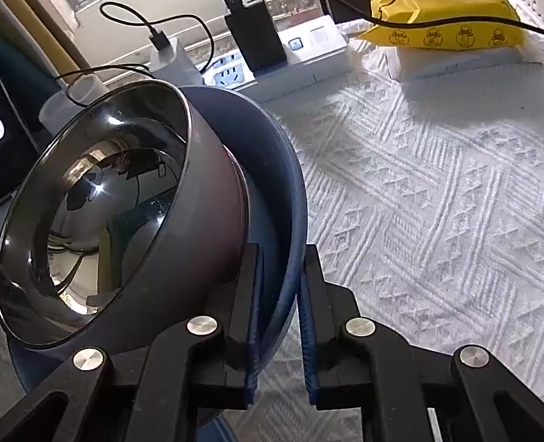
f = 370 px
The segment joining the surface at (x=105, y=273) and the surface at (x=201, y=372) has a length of 9 cm.
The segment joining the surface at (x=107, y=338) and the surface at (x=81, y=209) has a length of 8 cm.
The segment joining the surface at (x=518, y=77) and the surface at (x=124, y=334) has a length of 33 cm.
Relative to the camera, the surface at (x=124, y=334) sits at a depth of 10 cm.
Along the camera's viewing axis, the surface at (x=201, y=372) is 7 cm out.
